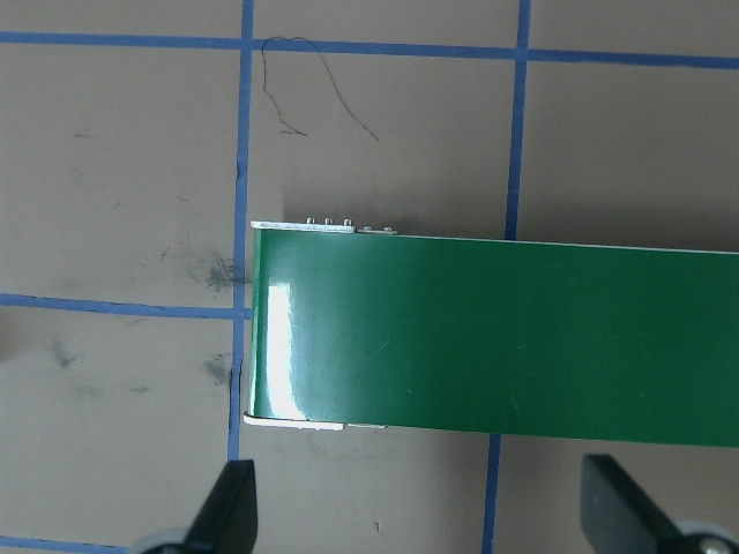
1. Which is further into the scene, the spot at (209,403) or the spot at (453,417)?
the spot at (209,403)
2. Which is further into the scene, the spot at (252,369) or the spot at (131,439)?
the spot at (131,439)
3. How far is the spot at (284,85) from where the picture was taken?
~47.3 cm
